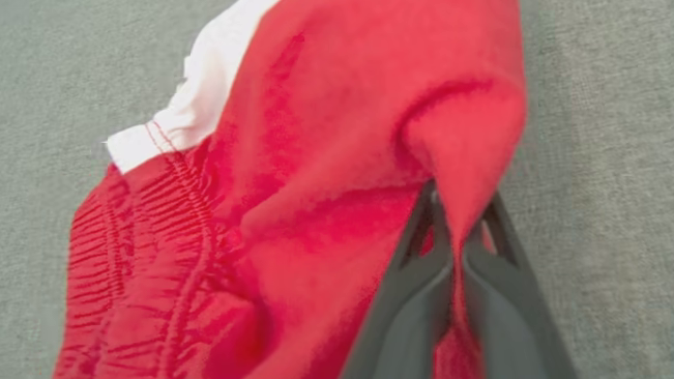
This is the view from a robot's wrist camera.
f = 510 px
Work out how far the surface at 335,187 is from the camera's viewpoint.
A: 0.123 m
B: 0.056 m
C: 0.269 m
A
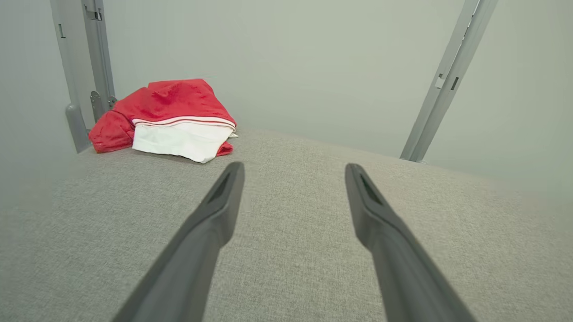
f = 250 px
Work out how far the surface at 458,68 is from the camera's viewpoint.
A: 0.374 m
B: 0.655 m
B
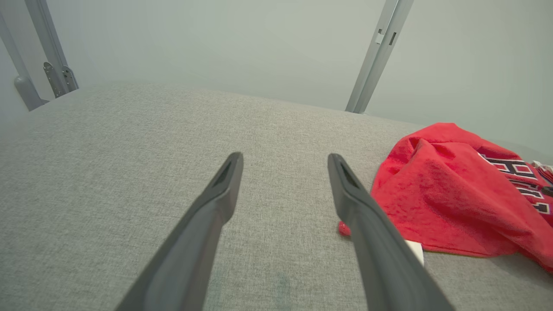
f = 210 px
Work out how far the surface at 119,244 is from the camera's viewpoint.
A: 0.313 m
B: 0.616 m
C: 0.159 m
C
